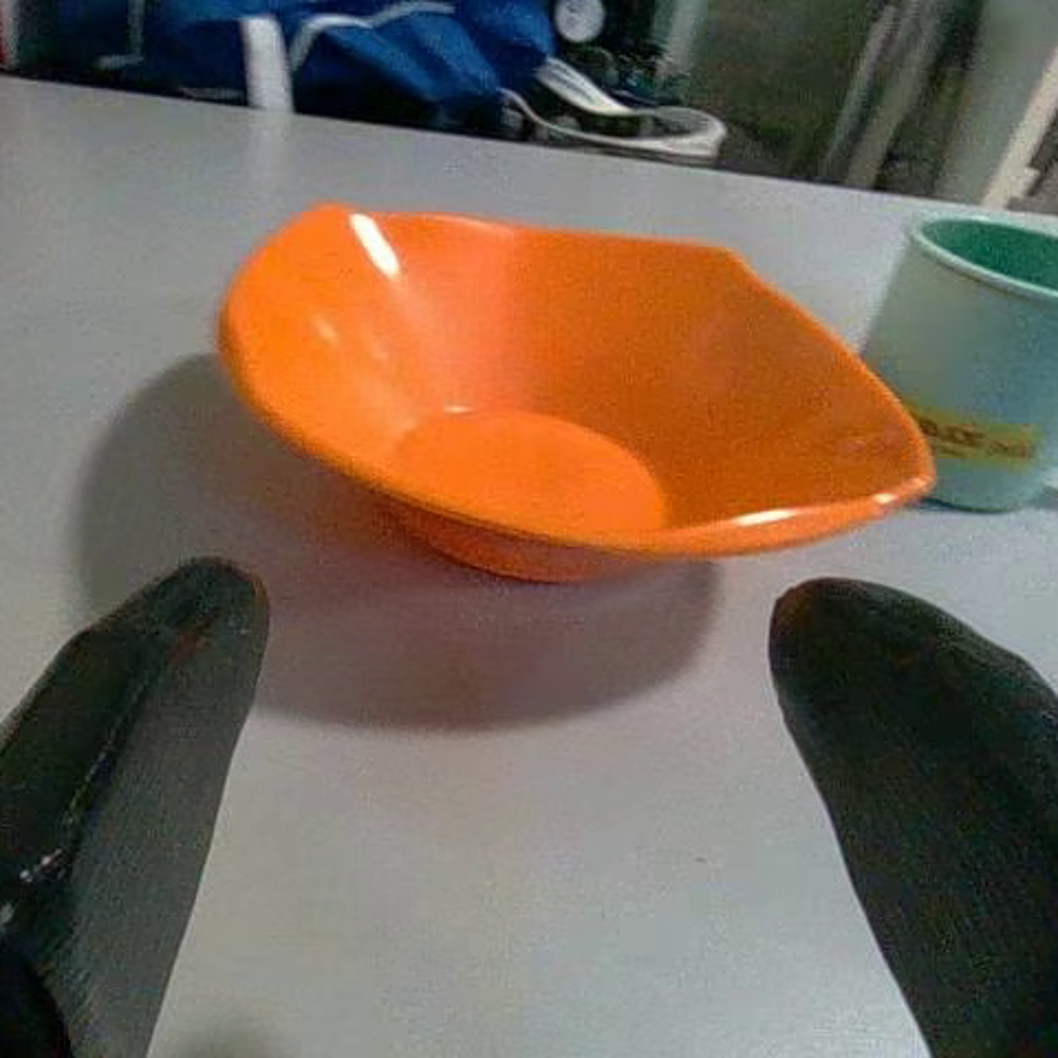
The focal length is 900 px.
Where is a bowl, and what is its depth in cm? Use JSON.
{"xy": [578, 395], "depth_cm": 31.3}
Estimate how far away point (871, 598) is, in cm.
8.6
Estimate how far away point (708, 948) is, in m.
0.168
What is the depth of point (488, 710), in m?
0.209
